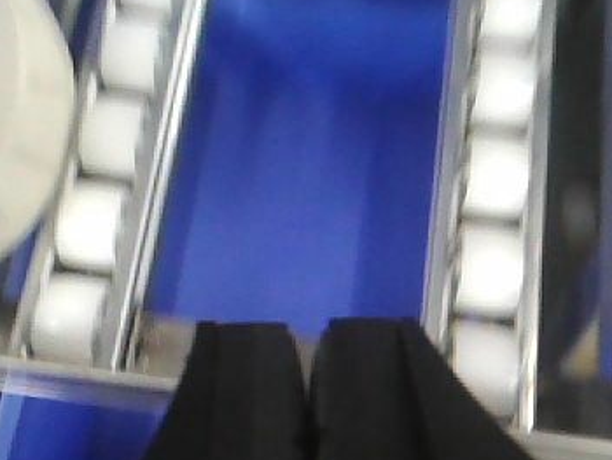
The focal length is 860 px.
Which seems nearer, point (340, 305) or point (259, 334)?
point (259, 334)

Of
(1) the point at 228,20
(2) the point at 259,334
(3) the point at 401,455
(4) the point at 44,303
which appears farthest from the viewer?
(1) the point at 228,20

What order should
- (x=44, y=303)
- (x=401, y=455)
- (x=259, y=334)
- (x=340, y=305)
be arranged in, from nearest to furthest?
(x=401, y=455) < (x=259, y=334) < (x=44, y=303) < (x=340, y=305)

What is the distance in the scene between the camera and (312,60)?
828mm

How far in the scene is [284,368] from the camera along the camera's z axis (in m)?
0.105

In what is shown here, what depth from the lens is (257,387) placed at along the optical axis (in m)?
0.100

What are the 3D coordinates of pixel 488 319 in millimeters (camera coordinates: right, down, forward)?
(64, 31, 309)

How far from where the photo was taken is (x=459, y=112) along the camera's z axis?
0.321 metres

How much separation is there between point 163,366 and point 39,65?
11.2cm

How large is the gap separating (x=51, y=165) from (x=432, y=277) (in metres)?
0.142

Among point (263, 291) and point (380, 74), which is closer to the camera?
point (380, 74)

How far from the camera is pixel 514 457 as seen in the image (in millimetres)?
85

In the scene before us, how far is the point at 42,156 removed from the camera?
29.5 cm

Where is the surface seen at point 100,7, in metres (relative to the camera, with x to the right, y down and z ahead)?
(-0.086, -0.093, 0.354)

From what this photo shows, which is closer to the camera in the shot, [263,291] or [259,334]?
[259,334]

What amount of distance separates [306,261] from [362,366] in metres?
0.881

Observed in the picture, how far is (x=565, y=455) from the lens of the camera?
12.01 inches

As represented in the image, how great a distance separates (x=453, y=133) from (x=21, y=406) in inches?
19.29

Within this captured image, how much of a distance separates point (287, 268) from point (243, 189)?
0.107 m

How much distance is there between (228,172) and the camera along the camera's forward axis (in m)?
1.014

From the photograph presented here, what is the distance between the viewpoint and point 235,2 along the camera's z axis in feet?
2.569

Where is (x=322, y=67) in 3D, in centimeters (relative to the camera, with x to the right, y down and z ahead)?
(1.7, -16.1, 84.1)
